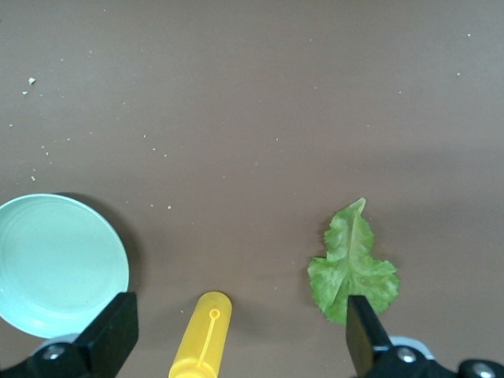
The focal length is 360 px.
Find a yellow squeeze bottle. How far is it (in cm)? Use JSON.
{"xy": [194, 372], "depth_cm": 34.0}
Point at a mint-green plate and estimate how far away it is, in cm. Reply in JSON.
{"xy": [50, 258], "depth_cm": 46.8}
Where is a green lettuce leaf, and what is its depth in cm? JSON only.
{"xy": [347, 272], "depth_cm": 46.3}
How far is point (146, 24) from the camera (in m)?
0.423
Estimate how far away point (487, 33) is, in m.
0.421
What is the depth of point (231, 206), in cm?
46.1
